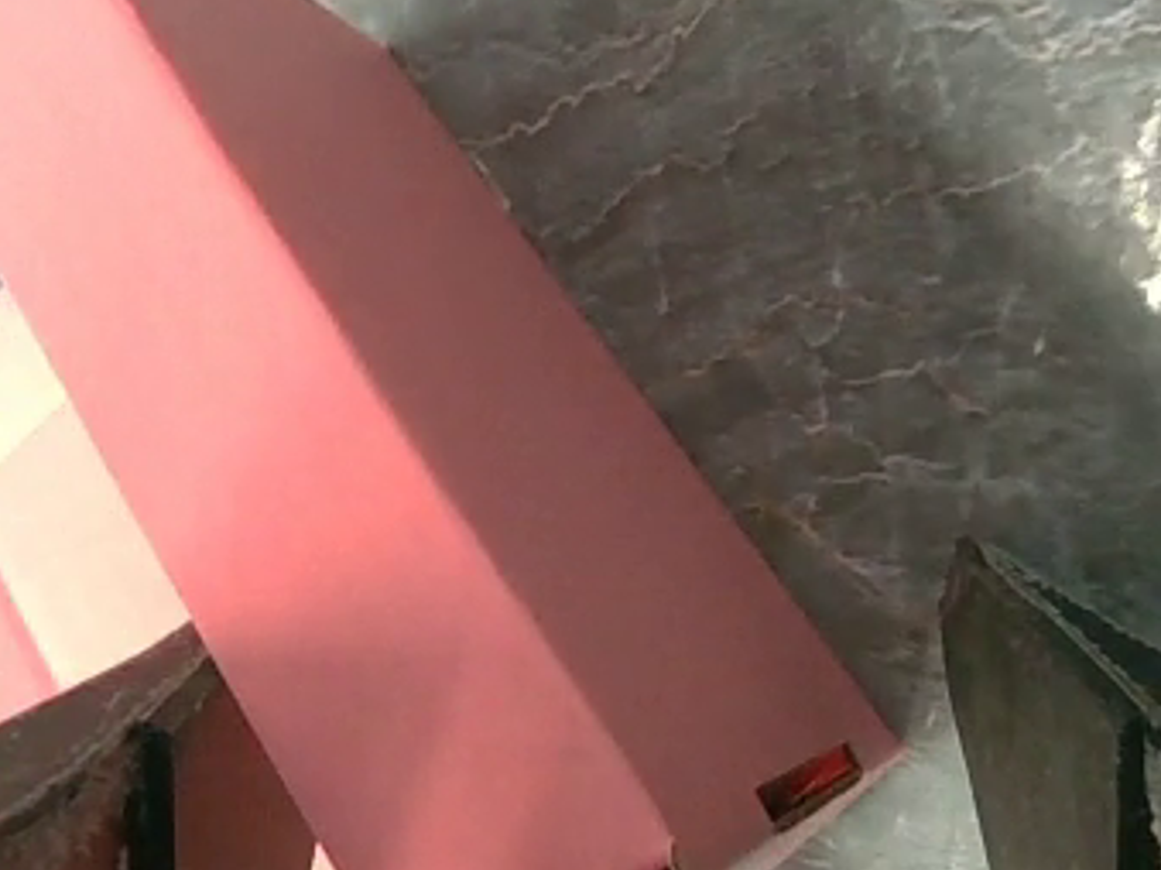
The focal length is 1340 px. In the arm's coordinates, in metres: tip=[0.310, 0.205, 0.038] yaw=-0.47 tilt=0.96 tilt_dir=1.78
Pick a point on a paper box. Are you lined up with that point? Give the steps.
Paper box: at (542, 700)
Where the gripper would land if it went straight down: (723, 547)
Gap right in the picture: about 0.028 m, after correcting for the viewing angle (in raw pixels, the point is left of the landing spot)
Gap up in the picture: about 0.007 m, after correcting for the viewing angle (in raw pixels, the point is below the landing spot)
Picture right, in the arm's axes = (cos(yaw), sin(yaw)) = (cos(-0.47), sin(-0.47)) = (0.892, -0.453)
Picture up, in the arm's axes = (-sin(yaw), cos(yaw)) = (0.453, 0.892)
Move = gap right * picture right + gap up * picture up = 0.028 * (0.892, -0.453) + 0.007 * (0.453, 0.892) = (0.028, -0.006) m
Target = tip + move = (0.310, 0.205) + (0.028, -0.006) = (0.338, 0.199) m
Distance to move = sqrt(0.028^2 + (-0.006)^2) = 0.029 m
Lined up (within 0.02 m)? 0.029 >= 0.02, so no
